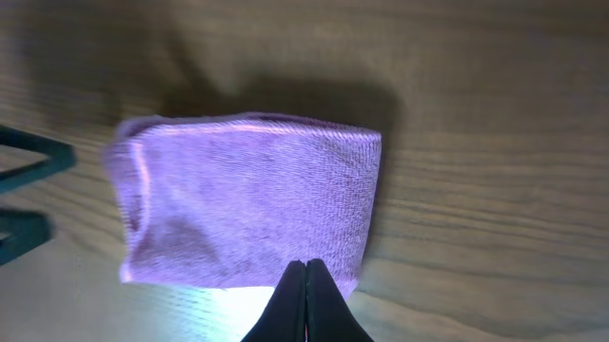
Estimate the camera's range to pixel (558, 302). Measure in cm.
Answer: 18.0
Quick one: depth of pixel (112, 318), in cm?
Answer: 25.8
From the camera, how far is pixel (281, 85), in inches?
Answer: 7.8
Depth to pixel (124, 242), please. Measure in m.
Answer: 0.245
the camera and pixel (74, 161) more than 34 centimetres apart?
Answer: no
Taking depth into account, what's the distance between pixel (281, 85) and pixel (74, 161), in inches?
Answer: 5.8
